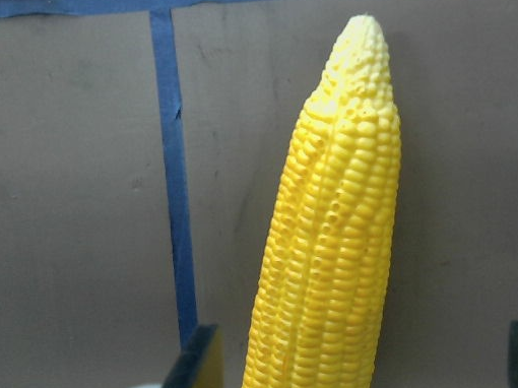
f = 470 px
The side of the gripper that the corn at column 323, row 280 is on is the left.
